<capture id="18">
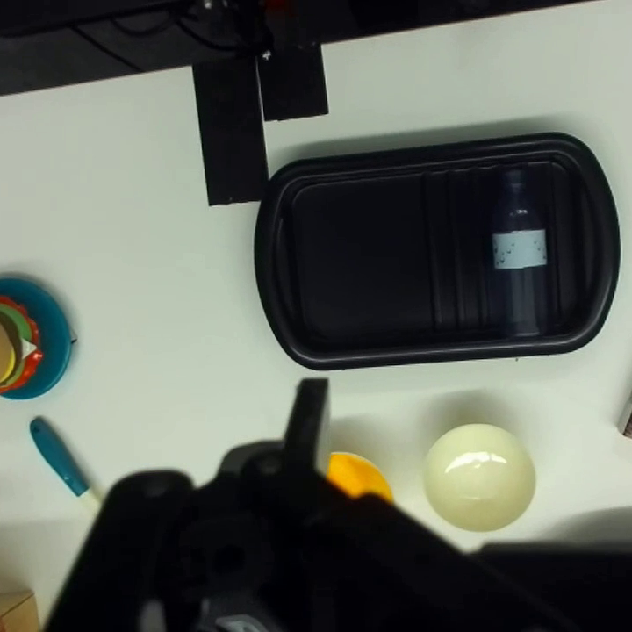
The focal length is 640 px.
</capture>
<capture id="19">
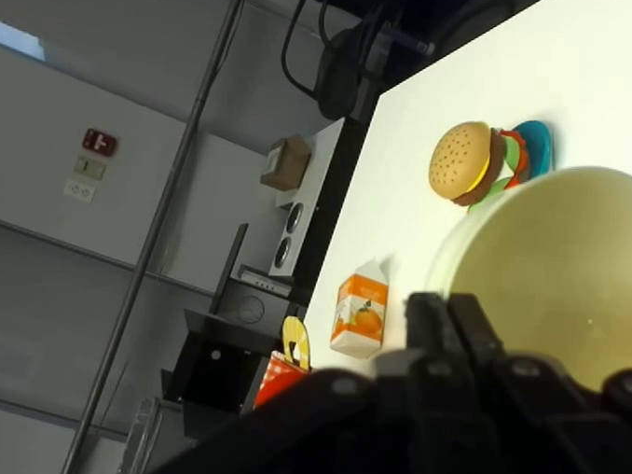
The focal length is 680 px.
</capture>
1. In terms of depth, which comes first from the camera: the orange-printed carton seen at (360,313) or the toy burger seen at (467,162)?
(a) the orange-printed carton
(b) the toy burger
(b) the toy burger
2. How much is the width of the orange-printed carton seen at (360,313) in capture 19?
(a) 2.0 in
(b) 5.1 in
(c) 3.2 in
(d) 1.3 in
(a) 2.0 in
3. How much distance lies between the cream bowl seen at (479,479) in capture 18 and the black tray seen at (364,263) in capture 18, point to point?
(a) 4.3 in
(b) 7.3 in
(b) 7.3 in
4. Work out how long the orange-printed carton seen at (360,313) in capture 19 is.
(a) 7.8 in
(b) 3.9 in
(b) 3.9 in
